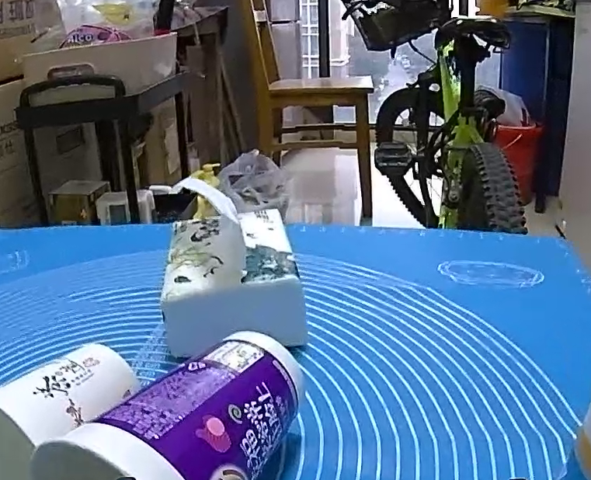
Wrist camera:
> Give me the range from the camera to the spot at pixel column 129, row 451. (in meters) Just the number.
0.184
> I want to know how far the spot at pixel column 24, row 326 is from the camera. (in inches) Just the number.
17.2
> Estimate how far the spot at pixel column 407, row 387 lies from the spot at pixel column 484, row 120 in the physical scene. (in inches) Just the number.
32.7
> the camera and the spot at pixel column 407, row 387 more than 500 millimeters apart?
No
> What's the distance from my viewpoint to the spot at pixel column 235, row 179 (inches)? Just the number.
70.0
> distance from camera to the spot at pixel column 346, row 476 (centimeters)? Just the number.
27.2
